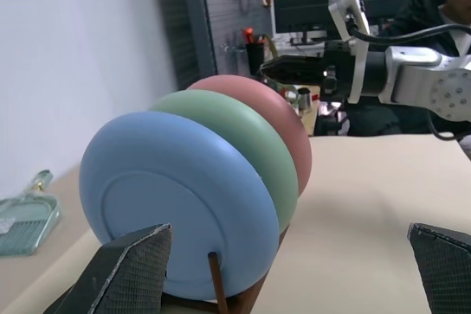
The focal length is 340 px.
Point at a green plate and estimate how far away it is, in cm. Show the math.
Location: (219, 112)
Edge pixels: (183, 91), (297, 198)
Apparent span = sqrt((297 - 183)^2 + (198 - 91)^2) = 156 px
Physical span: about 14.9 cm
Depth = focal length * physical span / apparent span = 340 * 14.9 / 156 = 32.5 cm
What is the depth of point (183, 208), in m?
0.27
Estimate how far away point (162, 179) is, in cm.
25.7
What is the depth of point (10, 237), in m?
0.51
